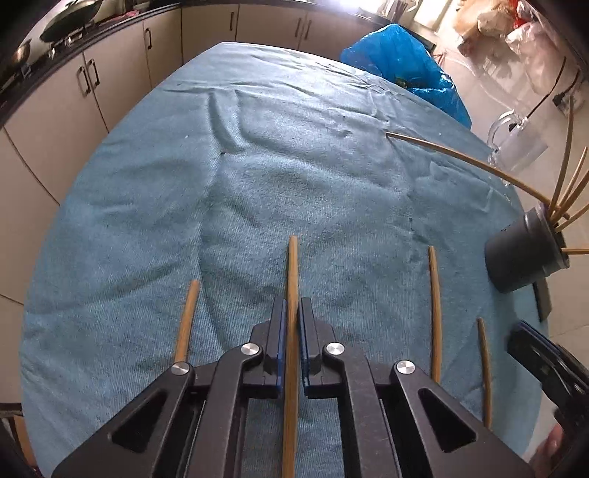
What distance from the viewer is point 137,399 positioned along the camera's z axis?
1.81 inches

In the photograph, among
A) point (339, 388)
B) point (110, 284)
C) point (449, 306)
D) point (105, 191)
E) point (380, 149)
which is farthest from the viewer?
point (380, 149)

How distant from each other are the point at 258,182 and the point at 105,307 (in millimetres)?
138

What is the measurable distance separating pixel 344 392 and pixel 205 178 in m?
0.157

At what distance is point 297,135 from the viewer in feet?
0.633

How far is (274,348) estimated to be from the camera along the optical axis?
0.081m

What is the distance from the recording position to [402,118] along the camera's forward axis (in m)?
0.264

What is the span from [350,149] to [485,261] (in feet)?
0.658

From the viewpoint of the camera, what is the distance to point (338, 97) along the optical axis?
9.71 inches

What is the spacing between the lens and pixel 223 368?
6.7cm

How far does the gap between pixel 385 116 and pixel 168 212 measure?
0.938 feet

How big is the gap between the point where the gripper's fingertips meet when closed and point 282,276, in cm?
1.8

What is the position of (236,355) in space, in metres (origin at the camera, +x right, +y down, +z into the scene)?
(-0.021, 0.040, 0.075)

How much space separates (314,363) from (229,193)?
0.404 feet

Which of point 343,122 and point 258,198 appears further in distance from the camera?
point 343,122

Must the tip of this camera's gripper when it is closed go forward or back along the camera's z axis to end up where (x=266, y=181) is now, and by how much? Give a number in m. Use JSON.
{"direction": "forward", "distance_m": 0.032}

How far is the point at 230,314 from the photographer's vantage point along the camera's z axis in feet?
0.396

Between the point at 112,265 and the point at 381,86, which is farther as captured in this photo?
the point at 381,86

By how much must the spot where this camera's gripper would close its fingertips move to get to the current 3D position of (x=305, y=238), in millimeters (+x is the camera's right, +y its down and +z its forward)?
(9, -40, 20)

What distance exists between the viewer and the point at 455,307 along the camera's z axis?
0.155 meters

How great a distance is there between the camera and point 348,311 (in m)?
0.136

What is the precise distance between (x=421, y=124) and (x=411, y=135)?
0.224 feet

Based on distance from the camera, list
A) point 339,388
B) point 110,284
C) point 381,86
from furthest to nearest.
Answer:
point 381,86 → point 110,284 → point 339,388

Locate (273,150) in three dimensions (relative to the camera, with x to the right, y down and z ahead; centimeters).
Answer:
(-1.6, -8.1, 17.9)

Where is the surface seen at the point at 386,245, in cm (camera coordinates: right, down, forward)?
(7.2, 0.0, 16.3)

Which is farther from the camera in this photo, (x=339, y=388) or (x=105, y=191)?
(x=105, y=191)

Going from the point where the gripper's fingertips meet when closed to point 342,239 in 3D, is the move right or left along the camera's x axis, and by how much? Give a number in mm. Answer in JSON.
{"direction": "right", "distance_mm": 35}
